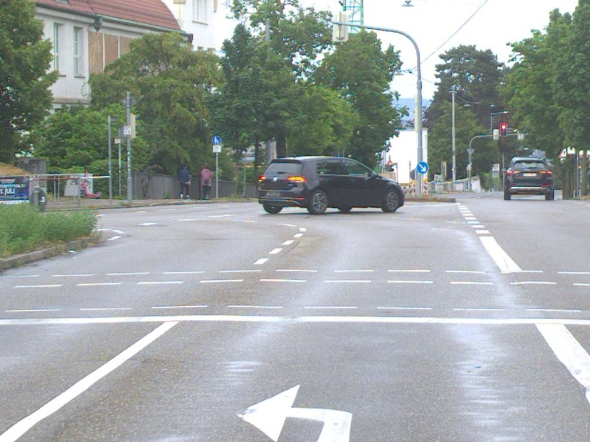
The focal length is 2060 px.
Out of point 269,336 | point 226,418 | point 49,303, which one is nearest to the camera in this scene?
point 226,418

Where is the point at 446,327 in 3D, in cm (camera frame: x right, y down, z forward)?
(129, 89, 1748)

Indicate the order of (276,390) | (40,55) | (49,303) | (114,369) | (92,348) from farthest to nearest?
(40,55), (49,303), (92,348), (114,369), (276,390)

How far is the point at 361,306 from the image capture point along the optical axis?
19.5 m

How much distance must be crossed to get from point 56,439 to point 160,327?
6.62 metres

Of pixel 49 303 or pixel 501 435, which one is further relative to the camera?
pixel 49 303

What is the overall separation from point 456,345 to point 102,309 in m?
4.60

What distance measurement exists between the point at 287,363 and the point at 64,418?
328cm

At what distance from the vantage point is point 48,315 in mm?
18915

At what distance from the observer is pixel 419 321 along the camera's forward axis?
1811cm

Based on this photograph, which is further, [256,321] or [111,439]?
[256,321]

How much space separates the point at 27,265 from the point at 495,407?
16296 millimetres

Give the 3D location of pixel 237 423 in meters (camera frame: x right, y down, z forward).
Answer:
(-0.32, 1.11, 11.47)

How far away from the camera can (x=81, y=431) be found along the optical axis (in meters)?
10.9

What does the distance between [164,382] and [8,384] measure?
1.14m

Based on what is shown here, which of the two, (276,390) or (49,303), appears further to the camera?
(49,303)

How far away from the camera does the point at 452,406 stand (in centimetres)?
1228

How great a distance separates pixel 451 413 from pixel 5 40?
64425mm

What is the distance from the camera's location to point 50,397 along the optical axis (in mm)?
12693

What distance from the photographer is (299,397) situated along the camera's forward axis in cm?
1264

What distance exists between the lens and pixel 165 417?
11.8 m

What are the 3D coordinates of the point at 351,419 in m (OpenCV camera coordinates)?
(0.32, 1.11, 11.66)

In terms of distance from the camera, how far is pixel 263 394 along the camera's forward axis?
12.8m
